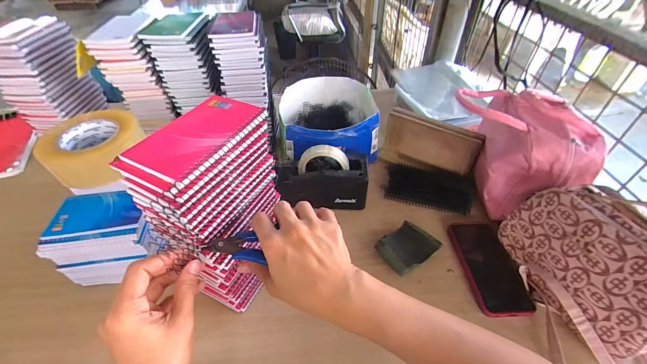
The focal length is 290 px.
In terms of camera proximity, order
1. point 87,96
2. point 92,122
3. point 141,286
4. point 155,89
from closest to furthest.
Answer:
point 141,286
point 92,122
point 155,89
point 87,96

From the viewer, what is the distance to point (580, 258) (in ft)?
1.274

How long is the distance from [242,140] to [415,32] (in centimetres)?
180.3

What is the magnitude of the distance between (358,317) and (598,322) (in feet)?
1.182

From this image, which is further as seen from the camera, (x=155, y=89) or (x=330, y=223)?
(x=155, y=89)

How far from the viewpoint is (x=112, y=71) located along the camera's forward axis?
55.7cm

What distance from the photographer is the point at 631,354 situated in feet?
1.167

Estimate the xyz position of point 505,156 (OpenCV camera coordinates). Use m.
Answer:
(0.311, -0.043, 0.494)

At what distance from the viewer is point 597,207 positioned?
377 millimetres

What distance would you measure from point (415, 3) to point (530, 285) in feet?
5.630

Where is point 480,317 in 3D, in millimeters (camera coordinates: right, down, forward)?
(236, 203, 434)

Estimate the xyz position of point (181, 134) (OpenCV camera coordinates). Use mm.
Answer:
(-145, -48, 295)

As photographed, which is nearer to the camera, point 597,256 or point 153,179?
point 153,179

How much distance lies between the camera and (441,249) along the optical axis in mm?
505

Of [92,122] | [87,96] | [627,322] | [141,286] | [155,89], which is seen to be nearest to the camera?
[141,286]

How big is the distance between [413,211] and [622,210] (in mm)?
291

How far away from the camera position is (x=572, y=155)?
16.99 inches

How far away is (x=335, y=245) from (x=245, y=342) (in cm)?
25.5

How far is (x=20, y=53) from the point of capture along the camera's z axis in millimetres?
528

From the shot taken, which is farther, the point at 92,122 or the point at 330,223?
the point at 92,122

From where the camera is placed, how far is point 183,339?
247mm

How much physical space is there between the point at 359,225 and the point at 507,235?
25.4cm

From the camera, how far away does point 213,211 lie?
0.296 metres
